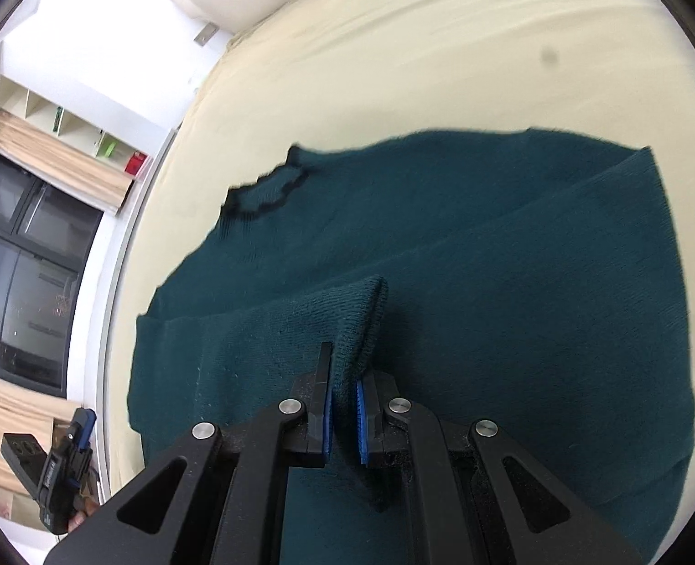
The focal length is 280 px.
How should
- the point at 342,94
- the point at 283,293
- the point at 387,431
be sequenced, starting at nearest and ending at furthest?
the point at 387,431 → the point at 283,293 → the point at 342,94

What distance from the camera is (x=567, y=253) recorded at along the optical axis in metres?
0.102

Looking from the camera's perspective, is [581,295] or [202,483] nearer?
[202,483]

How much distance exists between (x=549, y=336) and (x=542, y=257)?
3.6 centimetres

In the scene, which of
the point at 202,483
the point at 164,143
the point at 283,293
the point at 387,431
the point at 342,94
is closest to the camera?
the point at 202,483

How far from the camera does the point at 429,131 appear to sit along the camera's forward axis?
0.161 m

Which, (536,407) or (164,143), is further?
(164,143)

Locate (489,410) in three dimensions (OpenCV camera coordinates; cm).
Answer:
(6.1, 5.5, 10.3)

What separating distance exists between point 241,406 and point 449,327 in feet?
0.490

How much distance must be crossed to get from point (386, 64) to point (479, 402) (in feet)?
1.078

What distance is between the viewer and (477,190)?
0.444ft

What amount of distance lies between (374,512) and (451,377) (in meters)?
0.085

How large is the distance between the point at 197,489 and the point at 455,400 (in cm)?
10.7

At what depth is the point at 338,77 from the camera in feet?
0.964

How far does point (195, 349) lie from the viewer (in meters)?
0.243

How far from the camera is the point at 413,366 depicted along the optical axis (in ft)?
0.420

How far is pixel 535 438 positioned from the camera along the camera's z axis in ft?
0.288

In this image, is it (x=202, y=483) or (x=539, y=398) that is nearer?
(x=202, y=483)

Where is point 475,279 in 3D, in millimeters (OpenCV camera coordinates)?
(60, -1, 124)

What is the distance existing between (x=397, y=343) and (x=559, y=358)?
0.256ft

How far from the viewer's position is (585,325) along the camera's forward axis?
9.0 centimetres

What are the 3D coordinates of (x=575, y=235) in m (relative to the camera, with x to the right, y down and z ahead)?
(0.108, -0.022, 0.101)

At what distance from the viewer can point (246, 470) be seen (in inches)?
1.93
